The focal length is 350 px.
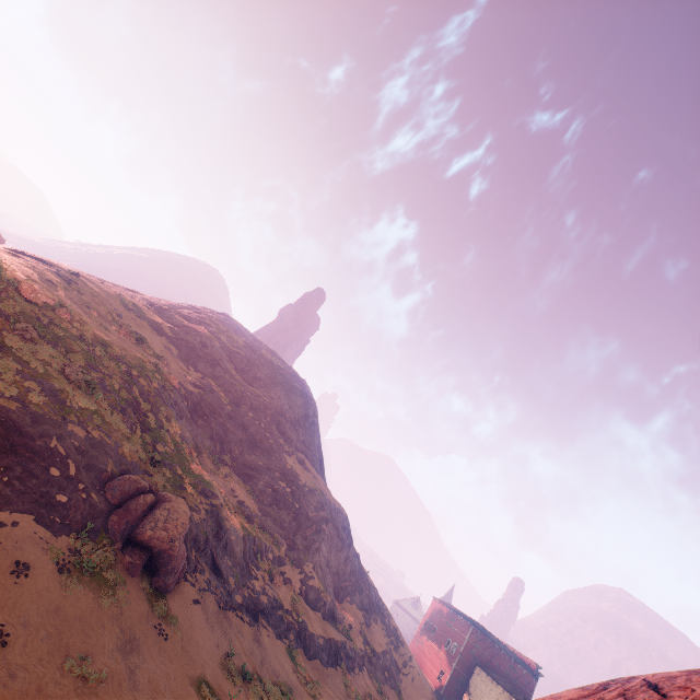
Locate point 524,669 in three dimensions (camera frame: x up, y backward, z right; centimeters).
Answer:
(-4896, -5356, 2670)

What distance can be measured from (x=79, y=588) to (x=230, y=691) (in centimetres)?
778

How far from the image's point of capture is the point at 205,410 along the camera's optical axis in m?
34.8

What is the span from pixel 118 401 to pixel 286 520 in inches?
773

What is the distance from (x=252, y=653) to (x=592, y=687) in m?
17.5

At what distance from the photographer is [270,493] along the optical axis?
34.6 m

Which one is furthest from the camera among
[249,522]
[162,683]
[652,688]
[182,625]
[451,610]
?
[451,610]

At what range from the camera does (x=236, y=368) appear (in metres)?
49.7

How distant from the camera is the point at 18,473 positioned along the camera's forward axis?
13234 millimetres

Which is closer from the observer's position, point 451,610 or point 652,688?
point 652,688

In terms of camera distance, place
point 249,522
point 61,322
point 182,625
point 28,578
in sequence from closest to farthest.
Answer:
1. point 28,578
2. point 182,625
3. point 61,322
4. point 249,522

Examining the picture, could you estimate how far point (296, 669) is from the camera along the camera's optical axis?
21609 mm

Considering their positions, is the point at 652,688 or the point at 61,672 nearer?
the point at 652,688

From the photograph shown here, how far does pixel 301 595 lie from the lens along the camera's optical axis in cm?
2841

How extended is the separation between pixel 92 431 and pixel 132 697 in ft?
36.9

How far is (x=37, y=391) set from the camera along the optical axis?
15.8m

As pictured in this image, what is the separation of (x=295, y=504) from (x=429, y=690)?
93.1 feet

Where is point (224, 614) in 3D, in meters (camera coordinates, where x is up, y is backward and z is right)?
(-14.52, -19.23, -6.88)

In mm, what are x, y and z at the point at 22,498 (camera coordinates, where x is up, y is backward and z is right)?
(-5498, -12984, -12153)

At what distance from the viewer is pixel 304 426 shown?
54156 mm

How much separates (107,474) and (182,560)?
551 centimetres

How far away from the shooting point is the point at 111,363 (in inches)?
911

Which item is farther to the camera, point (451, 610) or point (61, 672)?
point (451, 610)
